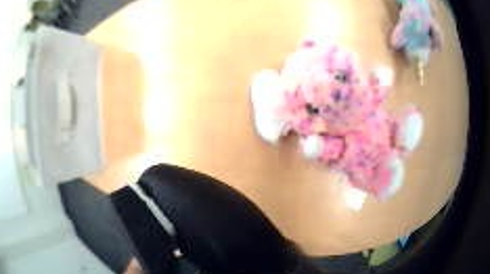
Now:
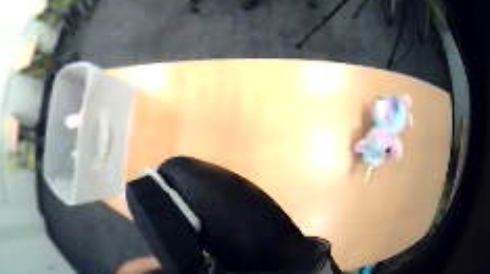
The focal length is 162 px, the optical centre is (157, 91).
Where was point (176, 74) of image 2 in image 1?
[136, 13]
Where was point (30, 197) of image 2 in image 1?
[54, 202]
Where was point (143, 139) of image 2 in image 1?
[114, 98]
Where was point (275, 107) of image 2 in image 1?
[260, 7]
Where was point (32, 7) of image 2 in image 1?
[19, 20]
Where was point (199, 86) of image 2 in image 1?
[161, 16]
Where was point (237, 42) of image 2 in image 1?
out of view
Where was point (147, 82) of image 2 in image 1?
[110, 35]
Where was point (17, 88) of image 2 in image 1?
[22, 99]
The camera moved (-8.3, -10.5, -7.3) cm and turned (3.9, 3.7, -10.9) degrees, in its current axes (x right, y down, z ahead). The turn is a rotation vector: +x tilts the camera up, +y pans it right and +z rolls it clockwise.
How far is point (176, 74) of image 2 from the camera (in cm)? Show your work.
Same point in image 1: (136, 13)
Lens distortion: too large to triangulate
Depth ≈ 39.8 cm
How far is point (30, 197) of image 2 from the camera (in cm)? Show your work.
Same point in image 1: (54, 202)
Lens distortion: too large to triangulate
Depth ≈ 191.4 cm
